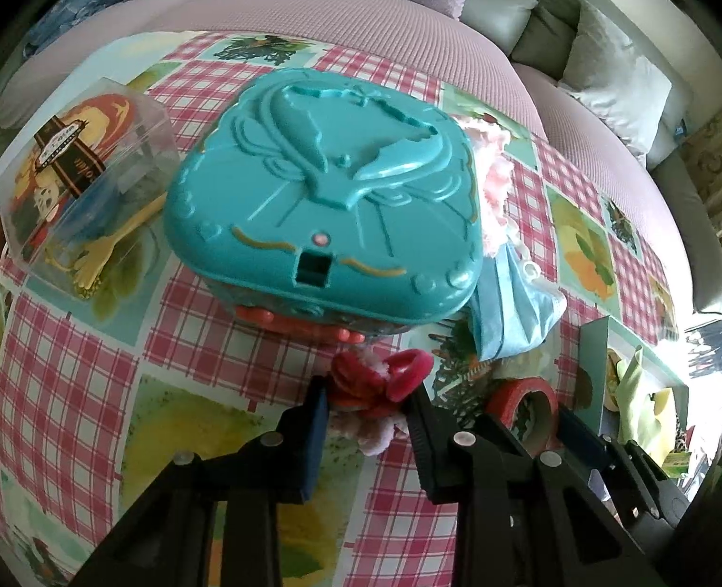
Can you tell how far the surface at [485, 267] is from the camera? 5.6 inches
Find the depth of the teal case seen at [327, 187]. 2.5 inches
distance the teal case seen at [327, 187] and the fluffy sock seen at [496, 192] 4.5 inches
